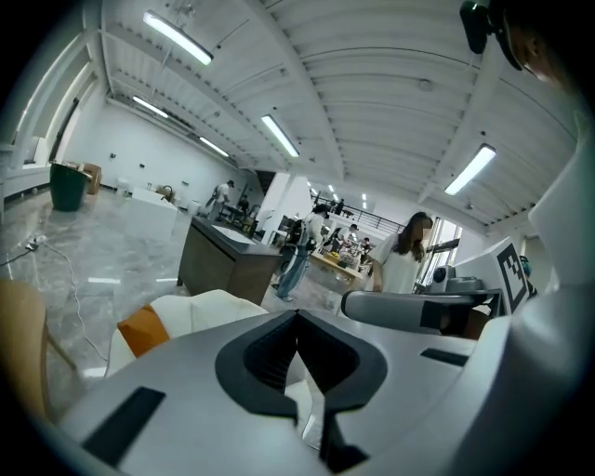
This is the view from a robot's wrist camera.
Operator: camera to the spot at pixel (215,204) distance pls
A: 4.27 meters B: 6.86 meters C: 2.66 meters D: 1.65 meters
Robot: A
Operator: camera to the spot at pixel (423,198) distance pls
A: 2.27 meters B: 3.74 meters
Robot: A
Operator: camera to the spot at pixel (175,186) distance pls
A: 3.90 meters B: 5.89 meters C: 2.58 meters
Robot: A
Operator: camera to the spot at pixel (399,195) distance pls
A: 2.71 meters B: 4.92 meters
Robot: A
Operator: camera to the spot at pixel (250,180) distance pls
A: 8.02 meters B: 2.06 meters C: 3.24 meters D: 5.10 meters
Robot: D
